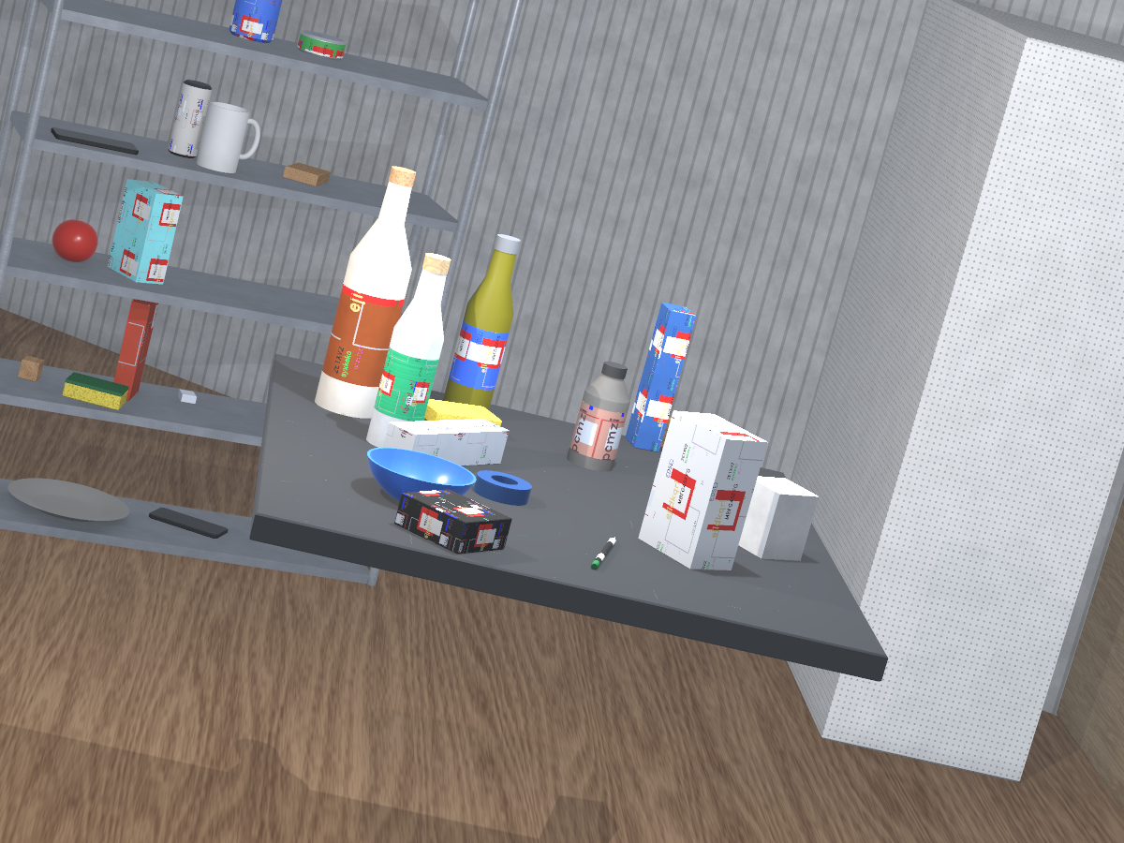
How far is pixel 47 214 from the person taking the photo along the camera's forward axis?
260.74 inches

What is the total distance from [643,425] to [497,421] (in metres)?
0.240

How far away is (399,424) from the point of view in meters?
3.247

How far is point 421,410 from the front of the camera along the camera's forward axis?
3299 mm

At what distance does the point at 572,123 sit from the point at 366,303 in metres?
2.688

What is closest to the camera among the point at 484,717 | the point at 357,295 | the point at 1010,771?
the point at 357,295

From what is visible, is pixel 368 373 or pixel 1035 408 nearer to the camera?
pixel 368 373

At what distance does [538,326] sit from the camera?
239.57 inches

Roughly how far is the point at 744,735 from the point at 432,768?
30.32 inches

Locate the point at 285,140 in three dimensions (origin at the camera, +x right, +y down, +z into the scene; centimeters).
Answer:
(-61.8, -62.9, 632.1)

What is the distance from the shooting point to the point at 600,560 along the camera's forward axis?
3.045m

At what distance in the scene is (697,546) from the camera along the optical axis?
312.2cm

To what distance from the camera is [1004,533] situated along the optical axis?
5044mm

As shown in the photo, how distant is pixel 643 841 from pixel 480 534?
153.0 centimetres

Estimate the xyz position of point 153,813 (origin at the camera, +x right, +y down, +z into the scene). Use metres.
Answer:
(-0.578, 0.554, 3.999)

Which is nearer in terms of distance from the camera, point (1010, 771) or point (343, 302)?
point (343, 302)

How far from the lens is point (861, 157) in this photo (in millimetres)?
5730
